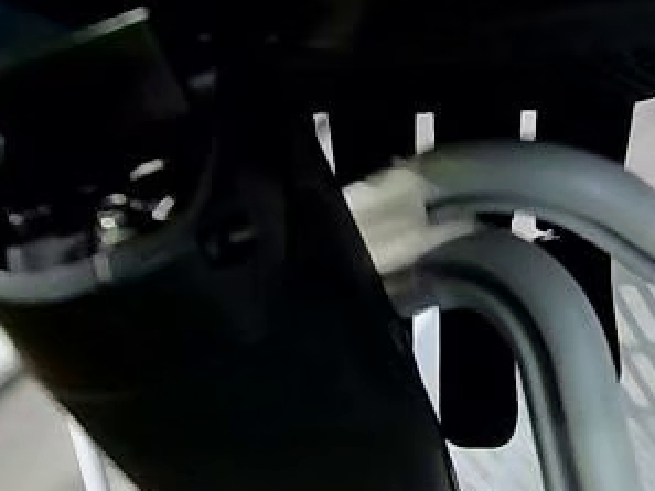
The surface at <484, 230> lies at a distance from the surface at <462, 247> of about 0.004 m.
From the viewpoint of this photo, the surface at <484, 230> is 0.083 m away.
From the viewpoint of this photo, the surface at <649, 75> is 0.073 m away.
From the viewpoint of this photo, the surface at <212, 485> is 0.070 m away.
